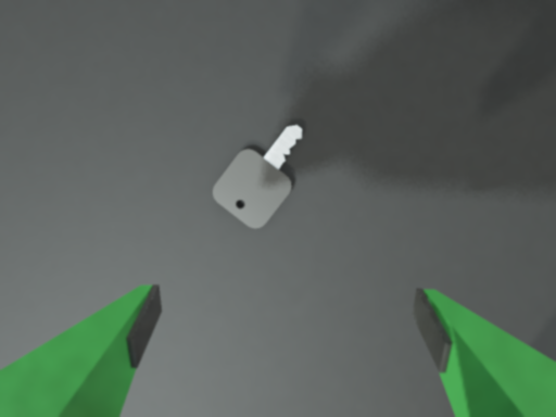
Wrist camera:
Where does the key sit relative to the end effector, in its frame, along all three axes?

Left 0.012 metres, up 0.016 metres, forward 0.060 metres

For a student exercise: find the displacement, in the gripper frame, from the fingertips to the surface at (275, 312).

Left 0.004 metres, down 0.040 metres, forward 0.047 metres

For alignment with the surface at (88, 48), would you move the gripper left or right?

Left

Tell me the up/down offset of the surface at (88, 48) relative to the end effector's line of sight in the wrist image.

Up 0.068 metres

If we only count the gripper's forward direction, how far is the surface at (468, 130) from the fingertips?

0.064 metres

